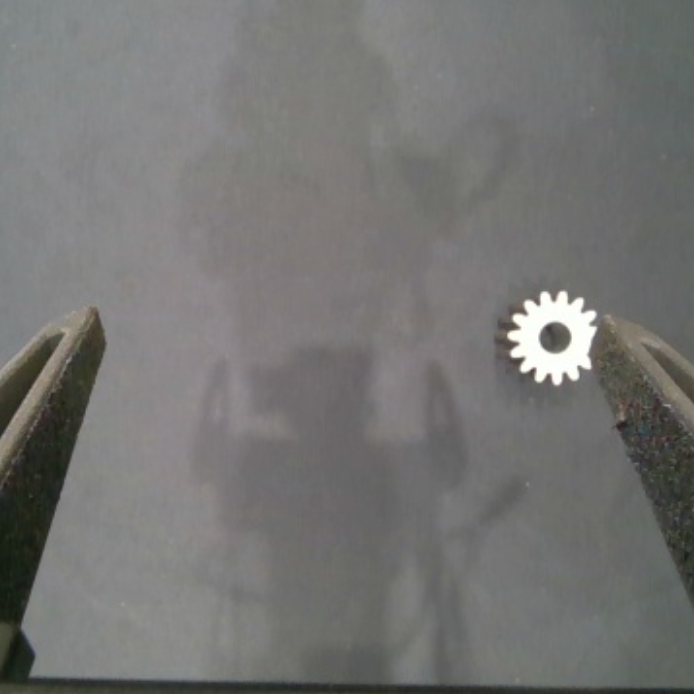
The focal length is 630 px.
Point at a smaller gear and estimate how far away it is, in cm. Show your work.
Location: (553, 337)
Edge pixels: (544, 378), (558, 292)
Apparent size = sqrt((558 - 544)^2 + (378 - 292)^2) = 87 px
Actual size ≈ 4.0 cm
Depth = focal length * actual size / apparent size = 630 * 4.0 / 87 = 29.0 cm
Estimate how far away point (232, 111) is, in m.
0.320
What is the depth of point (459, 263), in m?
0.316
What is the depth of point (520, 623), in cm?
31.6
